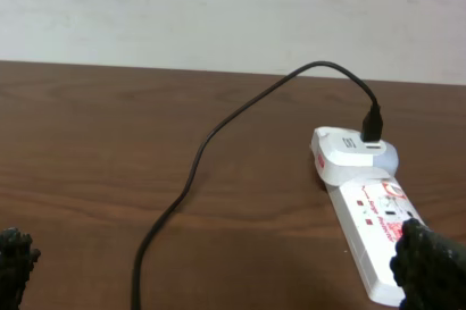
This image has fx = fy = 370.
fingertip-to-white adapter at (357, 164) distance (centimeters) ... 27.5
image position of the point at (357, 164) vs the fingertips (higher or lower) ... higher
